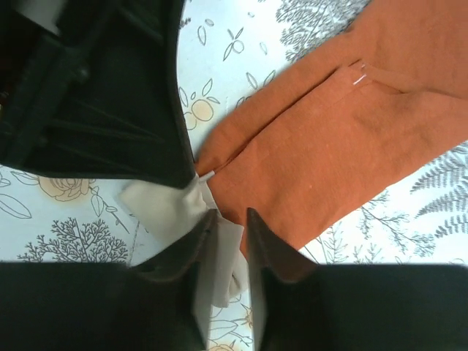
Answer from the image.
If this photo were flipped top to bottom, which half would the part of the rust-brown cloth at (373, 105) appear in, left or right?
right
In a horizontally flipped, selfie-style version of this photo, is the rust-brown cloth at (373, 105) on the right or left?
left
